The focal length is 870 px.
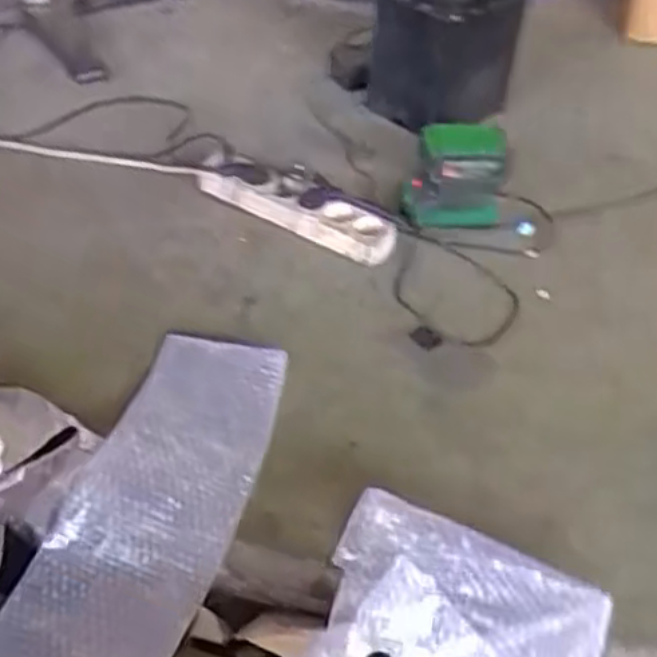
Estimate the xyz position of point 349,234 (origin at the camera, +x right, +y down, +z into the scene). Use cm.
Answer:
(2.7, -11.6, 108.0)

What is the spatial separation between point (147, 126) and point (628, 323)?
0.747 metres

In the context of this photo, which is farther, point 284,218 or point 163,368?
point 284,218

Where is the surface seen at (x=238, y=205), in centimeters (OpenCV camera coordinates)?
(-11.9, -16.3, 114.7)

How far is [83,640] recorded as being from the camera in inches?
27.43

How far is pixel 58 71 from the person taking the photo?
56.14 inches

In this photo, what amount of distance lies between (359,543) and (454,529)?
3.29 inches

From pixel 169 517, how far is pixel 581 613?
0.364 metres

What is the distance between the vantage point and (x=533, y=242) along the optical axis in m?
1.140

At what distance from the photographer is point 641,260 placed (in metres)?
1.153

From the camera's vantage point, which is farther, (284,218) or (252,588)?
(284,218)

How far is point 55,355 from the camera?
0.948 m

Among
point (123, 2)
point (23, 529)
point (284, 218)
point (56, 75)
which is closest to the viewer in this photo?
point (23, 529)

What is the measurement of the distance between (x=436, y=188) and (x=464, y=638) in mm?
603

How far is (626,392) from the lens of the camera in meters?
0.954

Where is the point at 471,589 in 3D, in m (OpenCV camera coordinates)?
(0.123, 0.224, 0.751)

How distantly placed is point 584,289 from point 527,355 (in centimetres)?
15.2

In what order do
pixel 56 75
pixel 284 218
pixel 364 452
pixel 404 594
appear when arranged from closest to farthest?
1. pixel 404 594
2. pixel 364 452
3. pixel 284 218
4. pixel 56 75

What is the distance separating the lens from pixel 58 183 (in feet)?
3.848

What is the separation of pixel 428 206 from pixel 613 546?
1.702 ft

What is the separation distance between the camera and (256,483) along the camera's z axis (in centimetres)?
83.1

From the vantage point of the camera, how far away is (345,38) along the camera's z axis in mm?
1521
